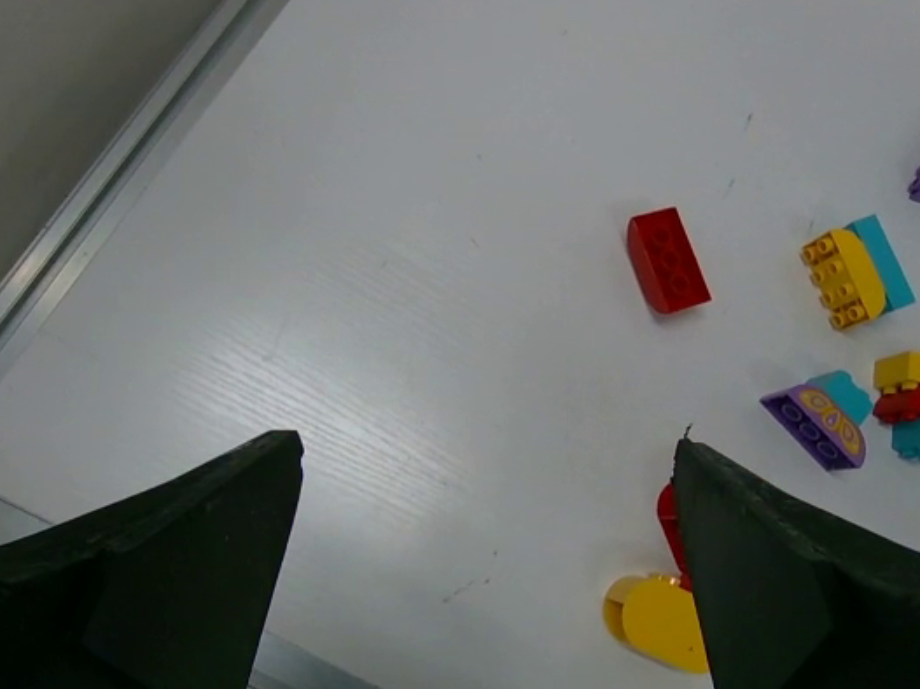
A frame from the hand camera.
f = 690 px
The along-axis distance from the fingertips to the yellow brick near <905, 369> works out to 197 mm.
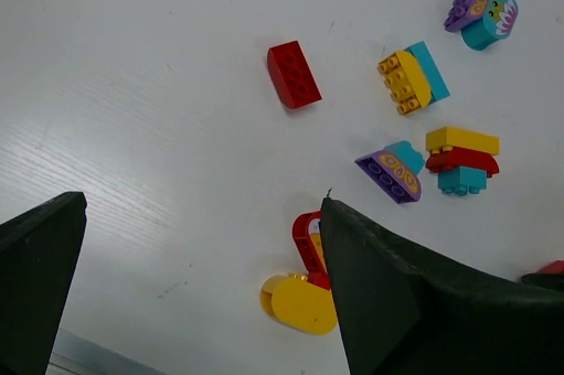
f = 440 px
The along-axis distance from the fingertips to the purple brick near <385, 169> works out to 168 mm.
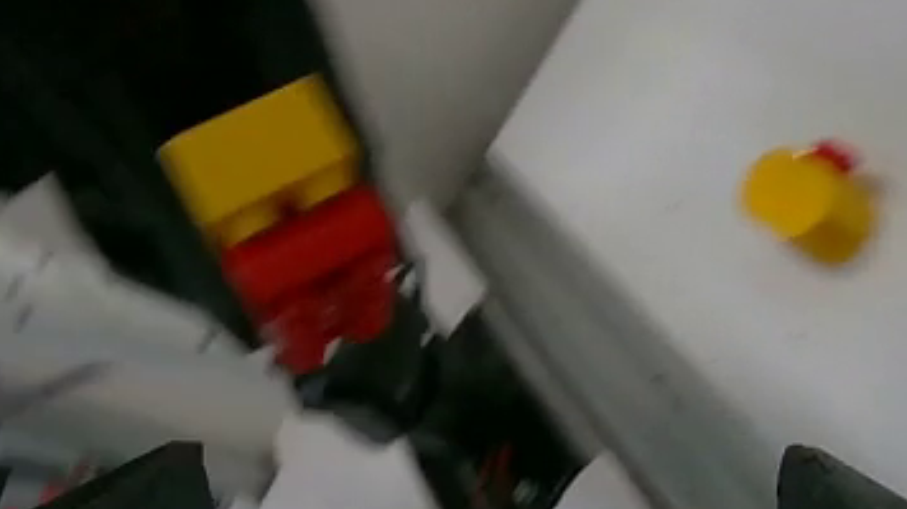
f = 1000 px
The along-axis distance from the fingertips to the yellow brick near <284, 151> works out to 78 mm.
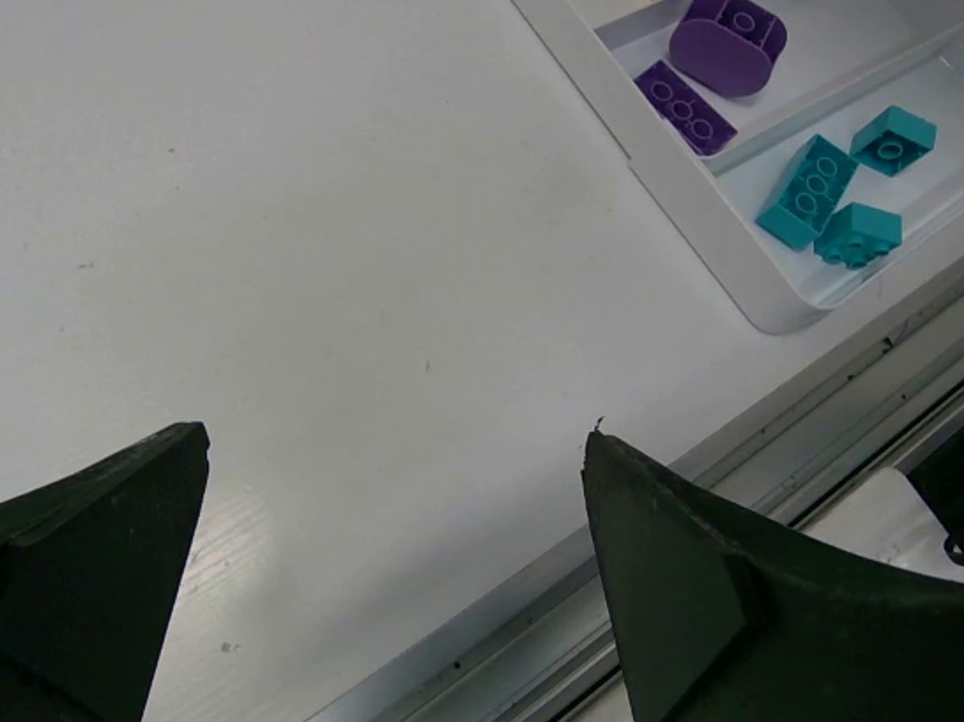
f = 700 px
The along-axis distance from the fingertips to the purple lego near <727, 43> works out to 319 mm.
